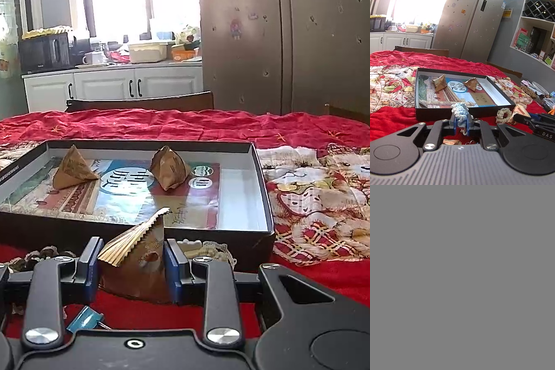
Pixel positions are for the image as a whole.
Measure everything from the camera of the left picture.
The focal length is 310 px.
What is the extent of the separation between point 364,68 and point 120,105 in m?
1.206

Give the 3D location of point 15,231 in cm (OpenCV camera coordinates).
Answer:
(-16.1, 4.7, 26.4)

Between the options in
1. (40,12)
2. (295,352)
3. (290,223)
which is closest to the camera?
(295,352)

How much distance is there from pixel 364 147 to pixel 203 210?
362mm

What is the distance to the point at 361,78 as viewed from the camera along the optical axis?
1296 mm

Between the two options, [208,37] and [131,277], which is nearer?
[131,277]

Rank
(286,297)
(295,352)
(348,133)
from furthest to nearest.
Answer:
(348,133)
(286,297)
(295,352)

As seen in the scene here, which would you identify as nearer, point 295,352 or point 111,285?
point 295,352

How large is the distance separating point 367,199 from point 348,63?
4.117 ft

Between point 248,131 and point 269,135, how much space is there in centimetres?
4.8

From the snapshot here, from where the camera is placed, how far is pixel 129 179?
0.401 meters

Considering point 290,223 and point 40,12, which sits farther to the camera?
point 40,12

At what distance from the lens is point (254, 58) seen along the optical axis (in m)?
1.365

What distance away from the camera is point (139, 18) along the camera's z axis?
6.985ft

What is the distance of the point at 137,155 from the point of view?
444 mm

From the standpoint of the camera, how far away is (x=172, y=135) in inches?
22.49

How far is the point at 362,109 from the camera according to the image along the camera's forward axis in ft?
4.461

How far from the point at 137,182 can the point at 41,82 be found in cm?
199.6

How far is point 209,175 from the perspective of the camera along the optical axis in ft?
1.317

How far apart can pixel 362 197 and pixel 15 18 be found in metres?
2.598

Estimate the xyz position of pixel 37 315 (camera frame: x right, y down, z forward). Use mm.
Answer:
(-32, 30, 59)

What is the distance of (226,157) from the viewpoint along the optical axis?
0.429 metres

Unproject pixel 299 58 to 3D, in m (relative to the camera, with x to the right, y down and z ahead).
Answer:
(0.566, -0.589, 1.323)
